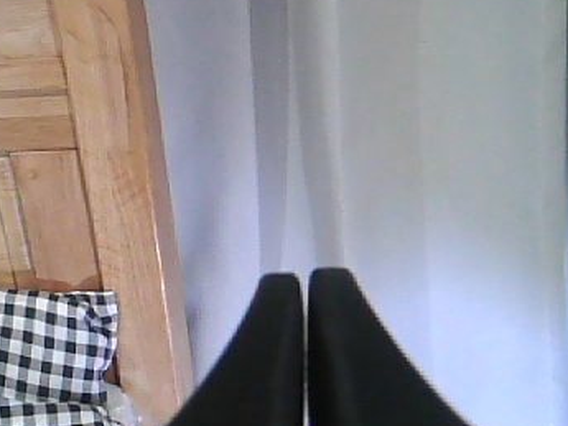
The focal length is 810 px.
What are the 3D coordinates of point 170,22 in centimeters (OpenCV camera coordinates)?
(-11.1, -18.7, 79.0)

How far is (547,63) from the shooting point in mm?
759

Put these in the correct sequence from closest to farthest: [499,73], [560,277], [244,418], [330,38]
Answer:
1. [244,418]
2. [330,38]
3. [499,73]
4. [560,277]

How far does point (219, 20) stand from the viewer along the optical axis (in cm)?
79.2

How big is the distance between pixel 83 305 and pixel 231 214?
176mm

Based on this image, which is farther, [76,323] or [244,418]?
[76,323]

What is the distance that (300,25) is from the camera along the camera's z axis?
0.751m

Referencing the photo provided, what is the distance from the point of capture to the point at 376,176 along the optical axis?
789 mm

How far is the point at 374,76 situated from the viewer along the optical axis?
756 millimetres

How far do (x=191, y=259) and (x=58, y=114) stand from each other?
23.1cm

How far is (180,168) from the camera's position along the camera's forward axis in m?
0.839

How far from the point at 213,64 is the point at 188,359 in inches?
11.73

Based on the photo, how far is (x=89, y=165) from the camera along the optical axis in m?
0.712

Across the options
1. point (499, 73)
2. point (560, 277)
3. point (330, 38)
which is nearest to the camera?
point (330, 38)

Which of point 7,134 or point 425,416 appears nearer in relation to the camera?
point 425,416

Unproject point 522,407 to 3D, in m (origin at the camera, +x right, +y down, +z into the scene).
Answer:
(0.252, 0.203, 0.891)

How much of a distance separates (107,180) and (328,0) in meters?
0.248

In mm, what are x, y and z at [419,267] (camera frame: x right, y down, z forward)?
(139, 56, 851)

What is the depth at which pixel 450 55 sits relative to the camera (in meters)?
0.774

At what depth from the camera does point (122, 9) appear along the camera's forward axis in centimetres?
65.2

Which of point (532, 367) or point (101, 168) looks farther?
point (532, 367)

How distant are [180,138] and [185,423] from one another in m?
0.761

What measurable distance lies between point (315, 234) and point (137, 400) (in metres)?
0.231
